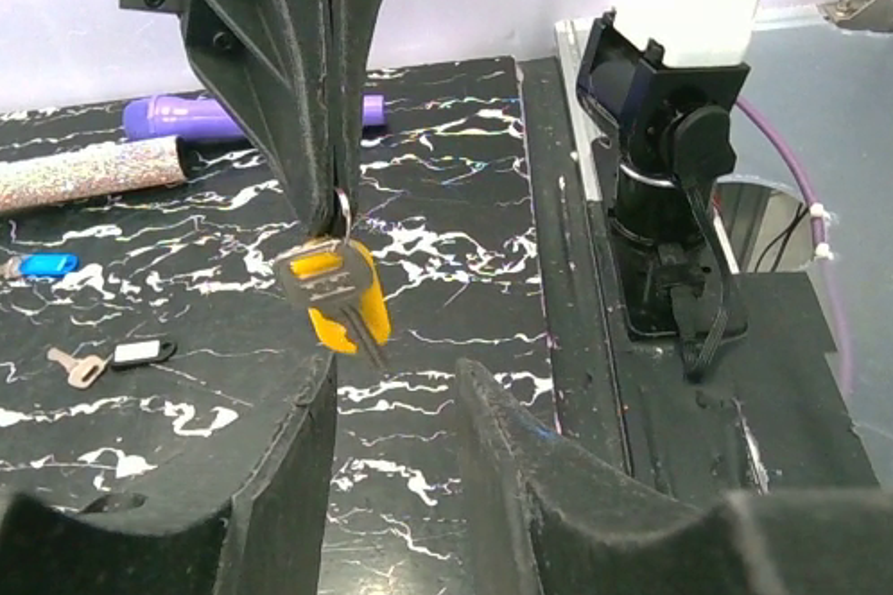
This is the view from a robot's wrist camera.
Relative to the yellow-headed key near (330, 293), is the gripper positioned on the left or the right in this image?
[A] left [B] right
B

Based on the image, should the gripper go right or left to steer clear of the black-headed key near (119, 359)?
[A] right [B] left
A

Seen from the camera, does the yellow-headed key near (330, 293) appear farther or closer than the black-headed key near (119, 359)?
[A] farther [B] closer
B

